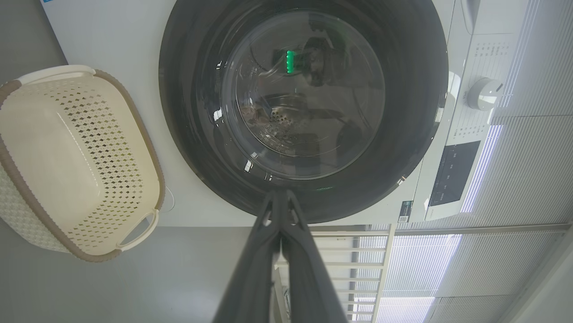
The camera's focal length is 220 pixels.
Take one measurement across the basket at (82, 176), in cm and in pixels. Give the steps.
Actual size ≈ 28.6 cm
Edges: (82, 65), (82, 259)
Size in the image = 259 − 65 = 194 px
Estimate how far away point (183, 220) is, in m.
0.54
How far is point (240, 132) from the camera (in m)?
0.43
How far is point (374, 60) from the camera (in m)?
0.35
